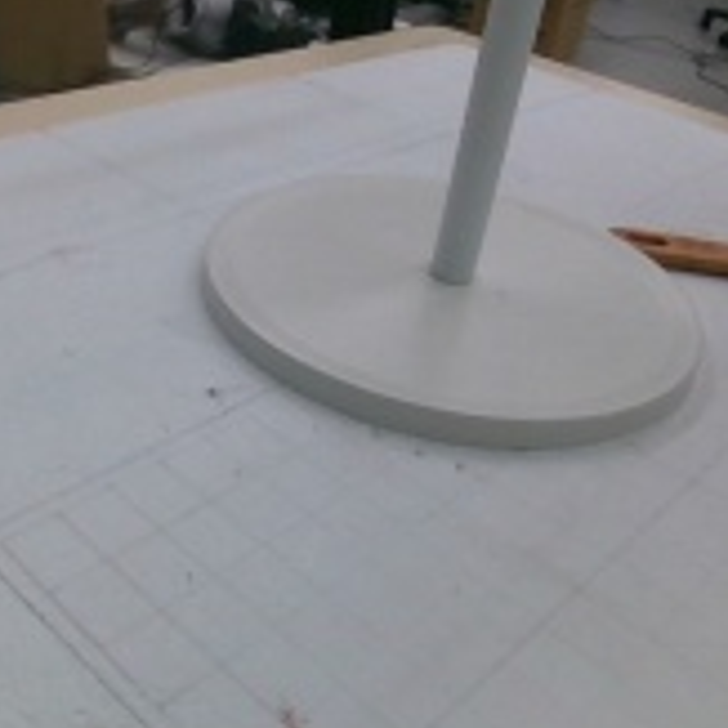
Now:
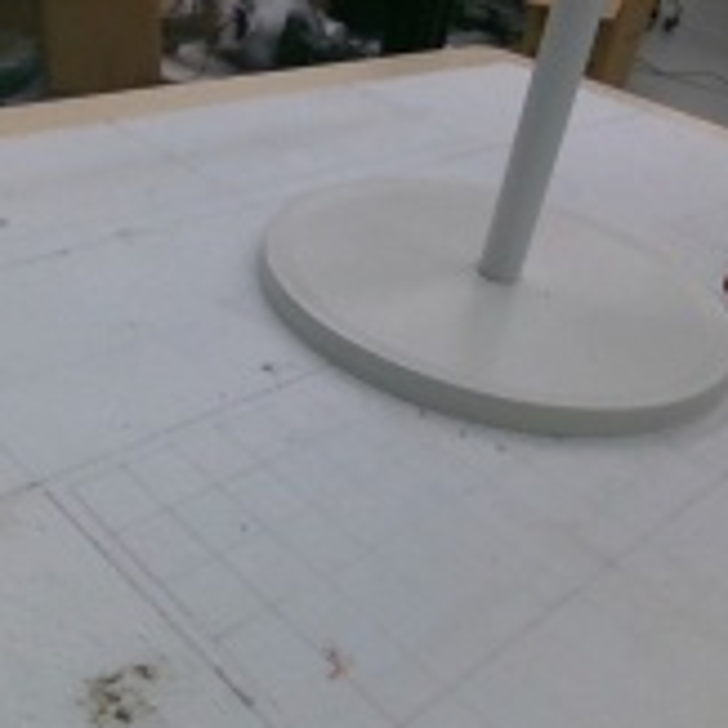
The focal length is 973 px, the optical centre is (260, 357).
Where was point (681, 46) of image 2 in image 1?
[629, 11]
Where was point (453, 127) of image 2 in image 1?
[401, 115]
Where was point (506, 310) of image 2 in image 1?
[461, 315]
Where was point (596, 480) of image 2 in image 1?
[559, 495]
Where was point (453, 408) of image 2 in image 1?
[408, 426]
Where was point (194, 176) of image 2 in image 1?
[132, 184]
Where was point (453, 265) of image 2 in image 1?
[403, 269]
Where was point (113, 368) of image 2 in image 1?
[48, 403]
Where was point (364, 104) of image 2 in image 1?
[308, 96]
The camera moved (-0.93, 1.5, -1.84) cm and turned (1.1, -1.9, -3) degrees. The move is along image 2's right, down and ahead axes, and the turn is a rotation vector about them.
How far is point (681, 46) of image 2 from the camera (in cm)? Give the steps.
In image 1: (629, 11)
Lens distortion: small
Without the rotation = (629, 11) rotated by (-1.1, 1.9, 3) degrees = (681, 48)
Parallax in y = 48 - 46 = 2 px, too small to triangulate
Depth by eye ≈ 375.8 cm
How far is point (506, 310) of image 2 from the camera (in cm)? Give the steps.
In image 1: (461, 315)
Lens distortion: small
Without the rotation = (461, 315) rotated by (-1.1, 1.9, 3) degrees = (496, 345)
Parallax in y = 345 - 310 = 35 px
Pixels from centre = 345 - 357 = -12 px
Depth = (focal length · move down - pixels from centre · move ahead) / parallax = (973 · 1.5 - (-12) · (-1.84)) / 35 = (1459.5 - 22.08) / 35 = 1437.42 / 35 = 41.1 cm
